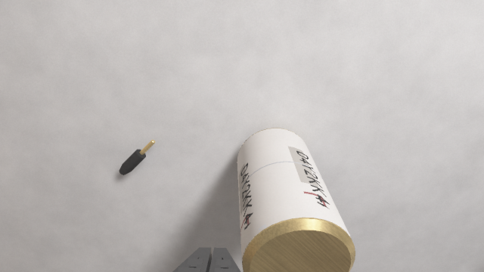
1. In the left-right direction, how far is the can from the fingers? Tell me briefly.
It's 3.4 cm to the right.
2. need to line the fingers up with the plug, which way, left or right? Tell me briefly.
I'd say left.
3. how far r the fingers from the point at (x=403, y=153)
Tell me briefly.
24.5 cm, roughly.
4. Teleop question: on the wrist feed, do I drive up or down to aim at the point at (x=451, y=89)? Tell me briefly.
Should be up.
5. Please find the distance between the point at (x=112, y=137) and the gripper's fingertips. Tell me briefly.
The gap is 19.8 cm.
6. Need to know: does aligning with the point at (x=451, y=89) require a leftward move of the jaws? Yes or no?
no
